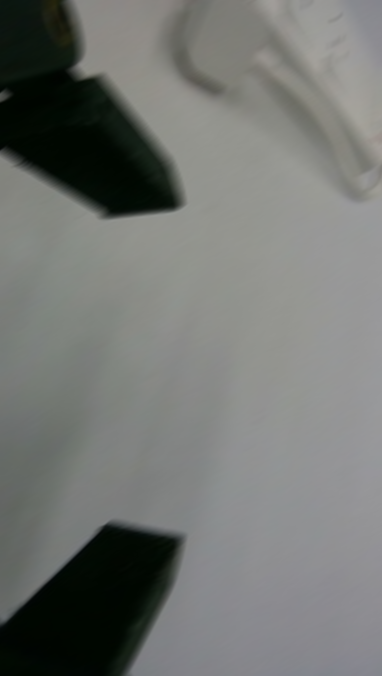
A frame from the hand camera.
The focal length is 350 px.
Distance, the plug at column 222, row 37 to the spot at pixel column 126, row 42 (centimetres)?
approximately 4.6 centimeters

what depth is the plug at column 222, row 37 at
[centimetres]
approximately 16.6 centimeters

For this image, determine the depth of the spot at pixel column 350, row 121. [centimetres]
approximately 24.1 centimeters

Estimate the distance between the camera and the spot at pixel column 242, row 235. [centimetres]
approximately 19.8 centimeters

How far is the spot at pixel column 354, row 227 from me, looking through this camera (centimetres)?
approximately 28.7 centimeters

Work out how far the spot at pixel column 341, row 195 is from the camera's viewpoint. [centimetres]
approximately 27.6 centimeters

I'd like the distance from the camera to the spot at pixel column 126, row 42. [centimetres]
approximately 15.7 centimeters

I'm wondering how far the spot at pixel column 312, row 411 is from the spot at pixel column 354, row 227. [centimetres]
approximately 16.2 centimeters

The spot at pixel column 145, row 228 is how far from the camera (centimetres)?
approximately 15.7 centimeters

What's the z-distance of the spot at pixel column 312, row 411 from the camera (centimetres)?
approximately 22.8 centimeters

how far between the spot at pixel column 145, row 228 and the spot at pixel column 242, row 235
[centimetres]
approximately 6.5 centimeters

